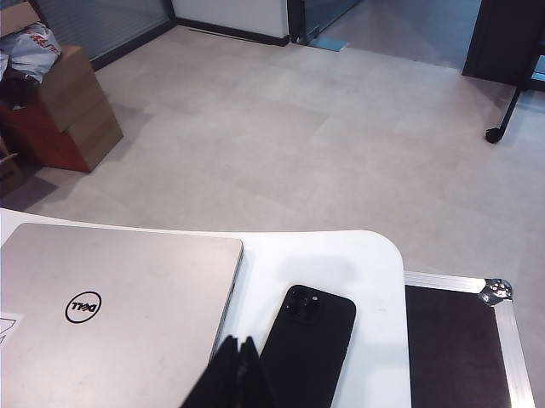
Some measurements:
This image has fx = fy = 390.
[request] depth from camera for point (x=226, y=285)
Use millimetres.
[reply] The depth is 446 mm.
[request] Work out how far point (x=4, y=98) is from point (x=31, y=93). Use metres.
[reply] Straight line: 0.086 m.
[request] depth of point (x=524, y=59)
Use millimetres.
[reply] It's about 1837 mm away.
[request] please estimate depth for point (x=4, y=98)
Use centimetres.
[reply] 136.9 cm.
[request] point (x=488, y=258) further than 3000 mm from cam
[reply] No.
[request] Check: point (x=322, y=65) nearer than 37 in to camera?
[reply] No.
